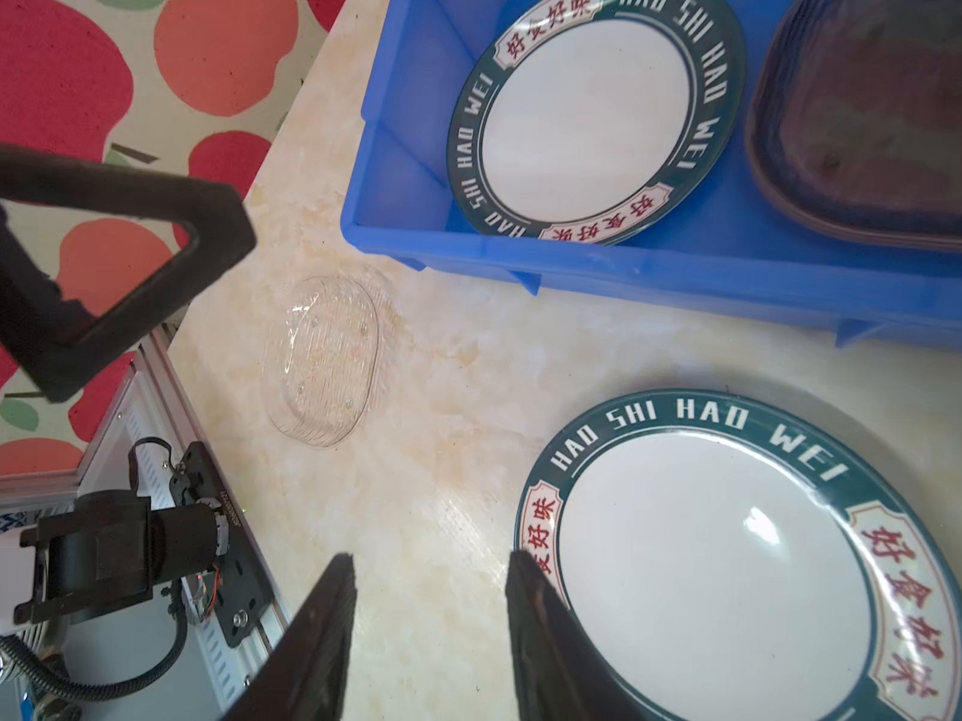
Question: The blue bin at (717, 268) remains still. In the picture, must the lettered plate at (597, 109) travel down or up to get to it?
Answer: Down

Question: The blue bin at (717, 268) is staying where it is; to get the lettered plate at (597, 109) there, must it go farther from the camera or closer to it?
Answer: Closer

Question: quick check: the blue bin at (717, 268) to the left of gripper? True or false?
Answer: False

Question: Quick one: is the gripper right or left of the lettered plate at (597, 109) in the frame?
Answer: Left

